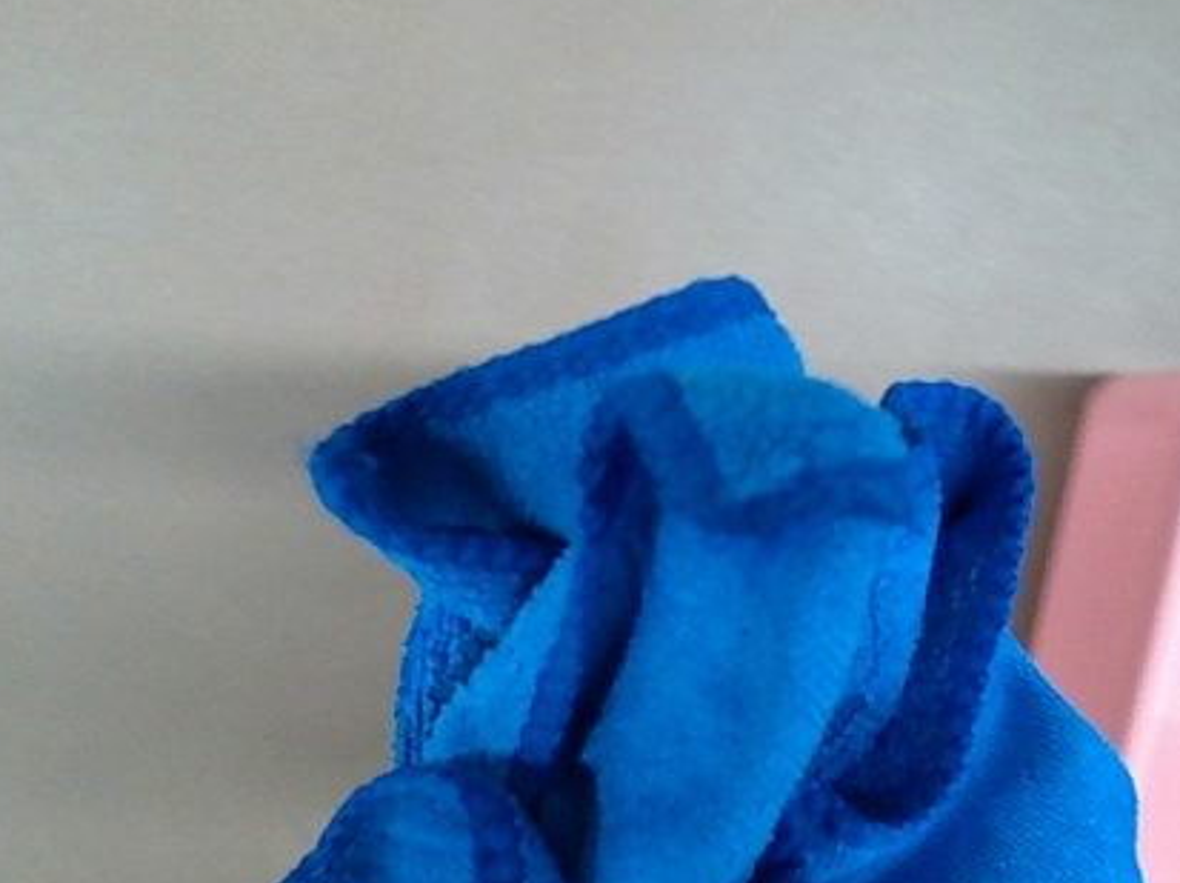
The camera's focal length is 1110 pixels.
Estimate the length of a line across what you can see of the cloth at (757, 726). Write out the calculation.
Actual size ~ 8.8 cm
Edges: (336, 815), (1035, 669)
Apparent size = sqrt((1035 - 336)**2 + (815 - 669)**2) = 714 px
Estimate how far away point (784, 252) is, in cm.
31.5
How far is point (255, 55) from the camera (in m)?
0.303
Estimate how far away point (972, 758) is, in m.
0.140
